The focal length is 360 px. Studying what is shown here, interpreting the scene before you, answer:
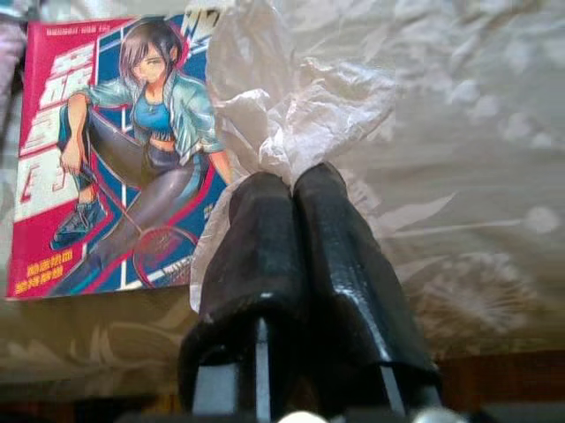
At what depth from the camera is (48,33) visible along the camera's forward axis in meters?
0.26

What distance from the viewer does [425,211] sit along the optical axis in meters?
0.25

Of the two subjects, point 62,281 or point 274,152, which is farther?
point 62,281

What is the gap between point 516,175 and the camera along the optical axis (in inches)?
10.31

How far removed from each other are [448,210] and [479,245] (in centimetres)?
3.3

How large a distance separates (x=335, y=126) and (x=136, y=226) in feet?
0.55

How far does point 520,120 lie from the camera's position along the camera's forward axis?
0.27m

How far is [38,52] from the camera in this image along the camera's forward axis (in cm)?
25.2

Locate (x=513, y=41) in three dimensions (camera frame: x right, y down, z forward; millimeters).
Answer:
(194, -139, 292)

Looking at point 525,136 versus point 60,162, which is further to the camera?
point 525,136

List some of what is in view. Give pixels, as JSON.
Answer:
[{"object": "crumpled clear wrapper", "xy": [291, 98]}]

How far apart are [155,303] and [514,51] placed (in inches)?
13.44

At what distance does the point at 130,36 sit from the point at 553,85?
33.2 centimetres

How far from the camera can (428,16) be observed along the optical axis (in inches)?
11.66

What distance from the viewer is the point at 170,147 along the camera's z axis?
0.781ft

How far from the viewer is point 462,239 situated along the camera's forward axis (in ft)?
0.82

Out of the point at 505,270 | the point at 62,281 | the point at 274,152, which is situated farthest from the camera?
the point at 505,270

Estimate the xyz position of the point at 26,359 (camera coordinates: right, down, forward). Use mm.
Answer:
(-180, 108, 250)
